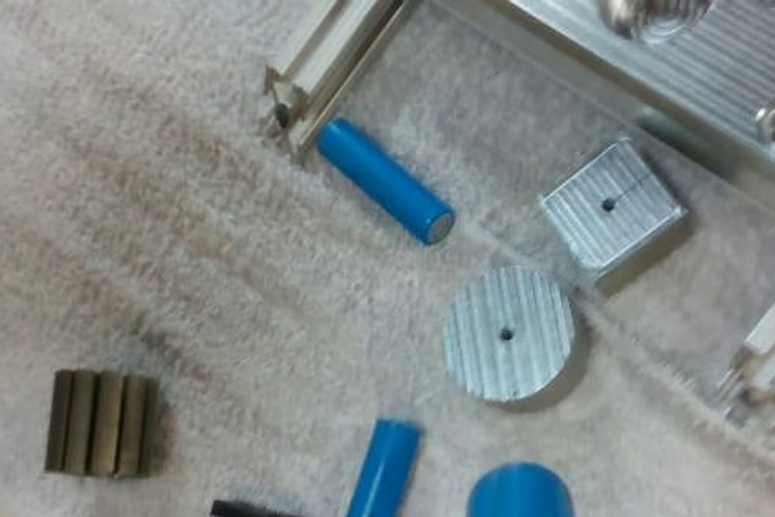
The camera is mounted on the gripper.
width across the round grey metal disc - 2 in
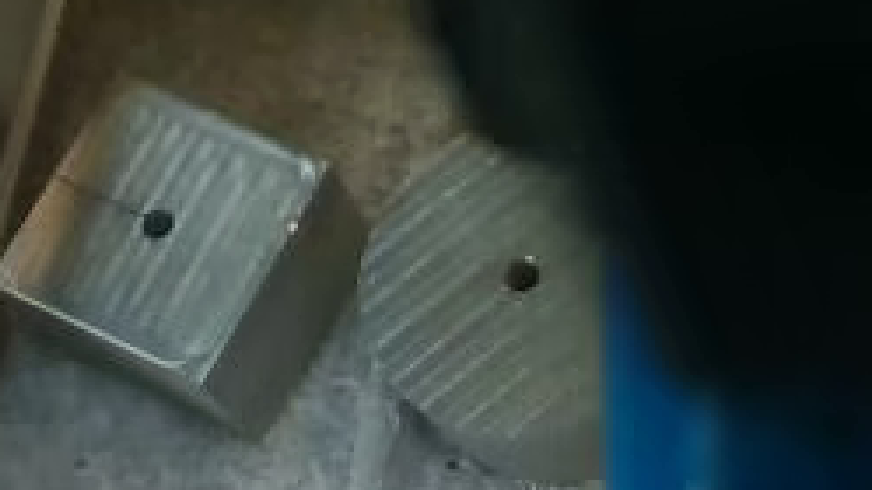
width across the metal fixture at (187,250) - 2 in
